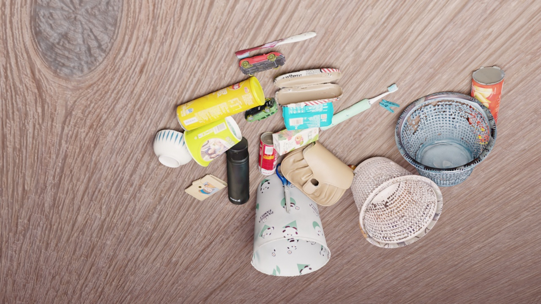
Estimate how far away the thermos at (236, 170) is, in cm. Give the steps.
Opposite edges: (242, 137), (244, 203)
Physical span across the line of sight ~ 19.6 cm
Apparent span = sqrt((244 - 242)**2 + (203 - 137)**2) = 66 px
Focal length ~ 390 px
Depth = focal length * physical span / apparent span = 390 * 19.6 / 66 = 115.8 cm
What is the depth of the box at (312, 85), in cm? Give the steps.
Opposite edges: (275, 96), (341, 88)
Physical span across the line of sight ~ 15.9 cm
Apparent span = sqrt((341 - 275)**2 + (96 - 88)**2) = 66 px
Depth = focal length * physical span / apparent span = 390 * 15.9 / 66 = 94.0 cm
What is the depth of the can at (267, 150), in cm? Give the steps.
Opposite edges: (269, 131), (267, 175)
Physical span across the line of sight ~ 12.6 cm
Apparent span = sqrt((269 - 267)**2 + (175 - 131)**2) = 44 px
Depth = focal length * physical span / apparent span = 390 * 12.6 / 44 = 111.7 cm
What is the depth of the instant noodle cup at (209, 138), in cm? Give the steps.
Opposite edges: (188, 151), (241, 133)
Physical span across the line of sight ~ 14.8 cm
Apparent span = sqrt((241 - 188)**2 + (151 - 133)**2) = 56 px
Depth = focal length * physical span / apparent span = 390 * 14.8 / 56 = 103.1 cm
